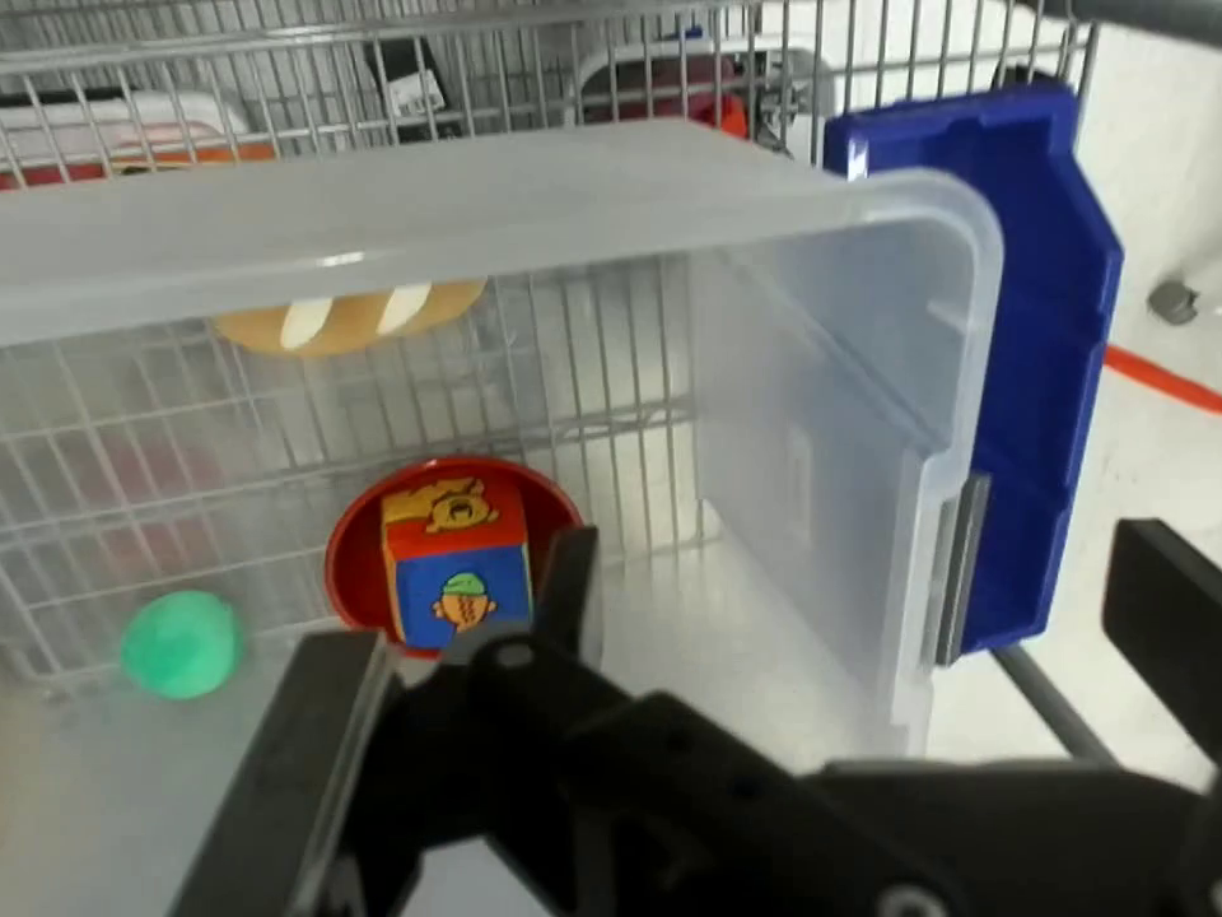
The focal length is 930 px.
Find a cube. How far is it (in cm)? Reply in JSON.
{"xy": [456, 520], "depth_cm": 53.9}
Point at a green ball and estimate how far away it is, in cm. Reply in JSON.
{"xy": [178, 645], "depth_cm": 55.0}
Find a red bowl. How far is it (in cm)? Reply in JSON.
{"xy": [354, 558], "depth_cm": 56.4}
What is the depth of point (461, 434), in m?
0.588
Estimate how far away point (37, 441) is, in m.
0.519
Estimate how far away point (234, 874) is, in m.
0.080
